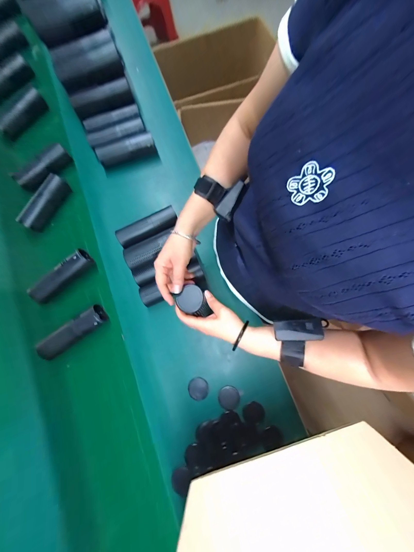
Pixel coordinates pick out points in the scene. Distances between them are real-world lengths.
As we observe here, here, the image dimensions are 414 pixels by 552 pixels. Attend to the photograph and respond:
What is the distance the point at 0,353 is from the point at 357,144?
2.723ft

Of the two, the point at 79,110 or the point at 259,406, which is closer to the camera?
the point at 259,406

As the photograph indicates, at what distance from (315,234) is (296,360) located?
23.2 centimetres

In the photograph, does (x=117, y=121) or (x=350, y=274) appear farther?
(x=117, y=121)

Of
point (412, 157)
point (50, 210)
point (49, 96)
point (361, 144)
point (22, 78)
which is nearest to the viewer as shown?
point (412, 157)

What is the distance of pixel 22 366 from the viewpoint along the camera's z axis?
570 mm

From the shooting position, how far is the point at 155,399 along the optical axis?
604mm

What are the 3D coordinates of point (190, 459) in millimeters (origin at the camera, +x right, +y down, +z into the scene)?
(-38, 419, 472)

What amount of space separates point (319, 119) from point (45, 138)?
108.0 cm

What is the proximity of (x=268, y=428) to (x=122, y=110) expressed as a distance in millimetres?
947

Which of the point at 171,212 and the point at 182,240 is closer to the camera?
the point at 182,240

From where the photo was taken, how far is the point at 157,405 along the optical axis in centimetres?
59.5

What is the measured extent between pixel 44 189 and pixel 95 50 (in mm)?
396

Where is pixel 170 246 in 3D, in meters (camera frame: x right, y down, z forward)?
(-0.067, -0.053, 0.379)

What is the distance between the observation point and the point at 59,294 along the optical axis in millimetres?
562

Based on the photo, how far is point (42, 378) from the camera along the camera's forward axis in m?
0.587

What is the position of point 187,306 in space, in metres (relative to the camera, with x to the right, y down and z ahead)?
(-0.037, 0.057, 0.387)

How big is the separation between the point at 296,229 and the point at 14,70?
1.222 m

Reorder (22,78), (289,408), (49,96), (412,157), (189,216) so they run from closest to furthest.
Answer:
(412,157) → (189,216) → (289,408) → (49,96) → (22,78)

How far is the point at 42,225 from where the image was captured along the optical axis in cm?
58.9

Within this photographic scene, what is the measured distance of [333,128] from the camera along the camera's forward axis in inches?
6.45

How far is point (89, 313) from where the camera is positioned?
0.512 m

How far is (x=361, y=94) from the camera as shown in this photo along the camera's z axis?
0.482ft
